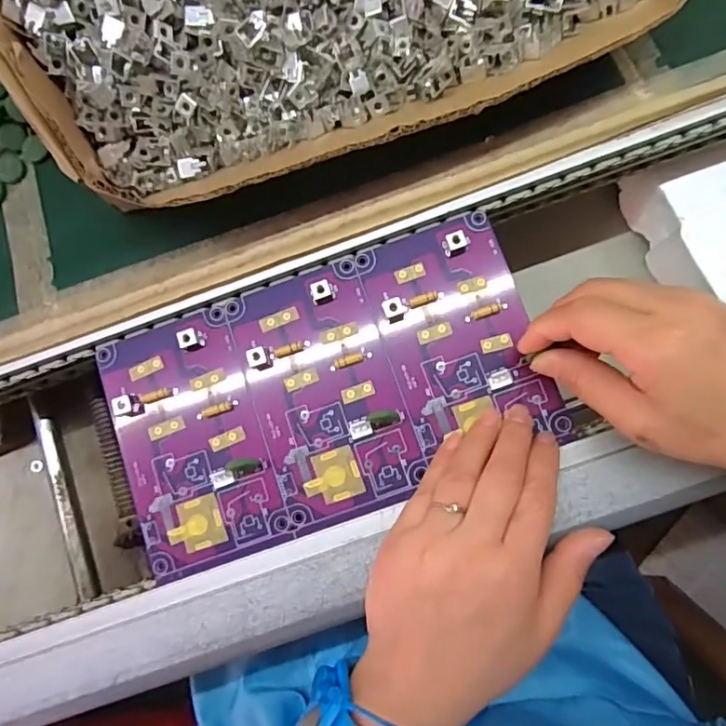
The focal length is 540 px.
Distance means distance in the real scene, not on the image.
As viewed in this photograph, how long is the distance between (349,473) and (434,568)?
79 millimetres

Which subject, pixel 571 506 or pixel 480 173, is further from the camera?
pixel 480 173

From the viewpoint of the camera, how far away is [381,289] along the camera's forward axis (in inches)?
12.59

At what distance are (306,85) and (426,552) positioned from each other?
250 mm

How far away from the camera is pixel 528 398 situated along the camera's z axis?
303 millimetres

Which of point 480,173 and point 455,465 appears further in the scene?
point 480,173

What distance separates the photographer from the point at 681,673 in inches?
17.54

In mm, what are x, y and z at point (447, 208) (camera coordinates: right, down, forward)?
(50, -93, 320)

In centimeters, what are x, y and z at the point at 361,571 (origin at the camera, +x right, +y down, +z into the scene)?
(-0.1, 11.2, 28.6)

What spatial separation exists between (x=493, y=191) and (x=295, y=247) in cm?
12.3

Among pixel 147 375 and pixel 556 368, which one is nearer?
pixel 556 368

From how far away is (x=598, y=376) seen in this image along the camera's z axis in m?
0.264

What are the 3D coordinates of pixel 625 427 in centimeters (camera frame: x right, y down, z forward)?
(12.6, 3.1, 25.7)

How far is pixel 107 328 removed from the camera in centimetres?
32.6

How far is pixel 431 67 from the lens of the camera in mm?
286

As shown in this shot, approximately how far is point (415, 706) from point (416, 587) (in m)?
0.054

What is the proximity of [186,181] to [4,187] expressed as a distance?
0.457 ft

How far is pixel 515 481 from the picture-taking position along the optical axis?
0.859 ft

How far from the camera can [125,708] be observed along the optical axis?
1.047 metres

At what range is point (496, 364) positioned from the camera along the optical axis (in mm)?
308

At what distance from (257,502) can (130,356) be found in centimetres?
12.0
